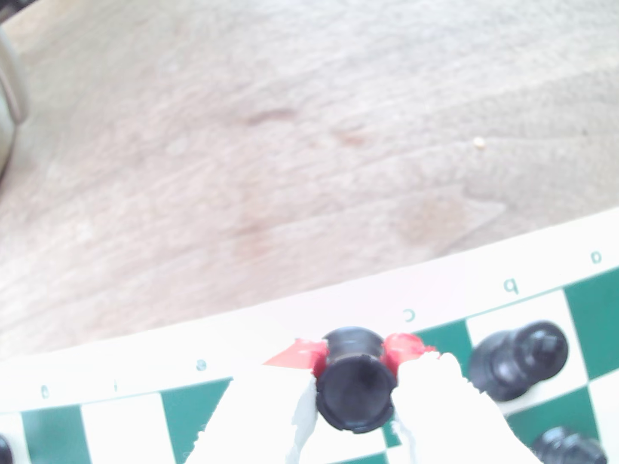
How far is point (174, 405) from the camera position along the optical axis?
179 mm

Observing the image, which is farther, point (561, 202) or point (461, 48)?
point (461, 48)

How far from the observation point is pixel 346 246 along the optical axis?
0.633 feet

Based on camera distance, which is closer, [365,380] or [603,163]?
[365,380]

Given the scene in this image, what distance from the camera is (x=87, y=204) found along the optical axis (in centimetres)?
21.8

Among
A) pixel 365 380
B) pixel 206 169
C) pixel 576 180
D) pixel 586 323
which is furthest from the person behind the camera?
pixel 206 169

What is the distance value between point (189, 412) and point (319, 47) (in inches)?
6.52

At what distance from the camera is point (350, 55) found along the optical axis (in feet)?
0.74

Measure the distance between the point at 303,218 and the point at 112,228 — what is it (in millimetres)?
82

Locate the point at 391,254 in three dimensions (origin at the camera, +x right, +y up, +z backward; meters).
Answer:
(0.029, -0.008, -0.189)

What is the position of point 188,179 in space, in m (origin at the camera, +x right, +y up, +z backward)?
(-0.050, 0.022, -0.214)

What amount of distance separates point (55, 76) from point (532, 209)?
252 mm

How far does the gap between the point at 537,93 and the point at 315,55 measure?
0.10 m

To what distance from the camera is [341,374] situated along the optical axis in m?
0.11

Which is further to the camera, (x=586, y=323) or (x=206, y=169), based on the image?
(x=206, y=169)

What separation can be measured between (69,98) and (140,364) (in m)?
0.15

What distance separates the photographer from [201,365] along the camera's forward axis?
0.18m

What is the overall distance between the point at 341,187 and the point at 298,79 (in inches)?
2.27

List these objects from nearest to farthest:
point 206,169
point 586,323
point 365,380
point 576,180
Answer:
point 365,380 → point 586,323 → point 576,180 → point 206,169

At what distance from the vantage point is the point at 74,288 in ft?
0.67

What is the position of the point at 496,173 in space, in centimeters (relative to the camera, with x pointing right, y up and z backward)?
(7.2, 2.3, -19.5)

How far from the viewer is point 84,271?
206 mm

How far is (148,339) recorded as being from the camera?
19.0 centimetres
